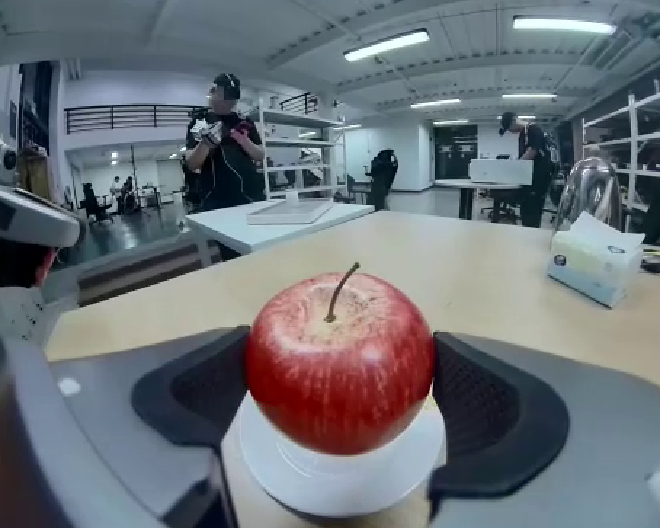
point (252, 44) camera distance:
2.088 meters
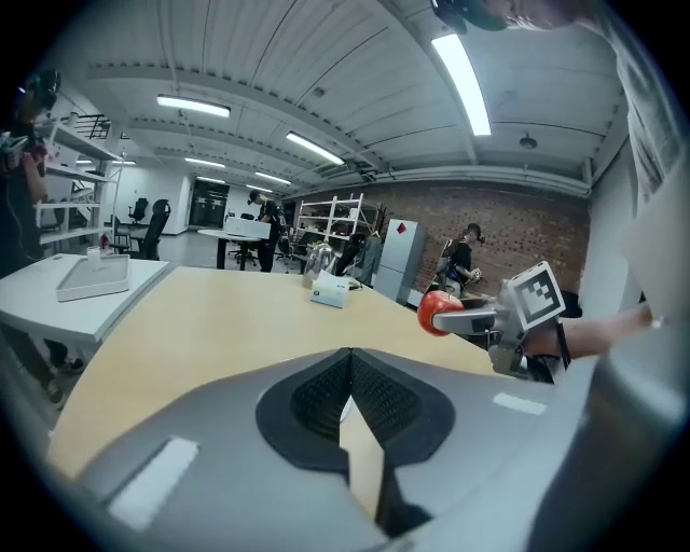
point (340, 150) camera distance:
3.046 meters
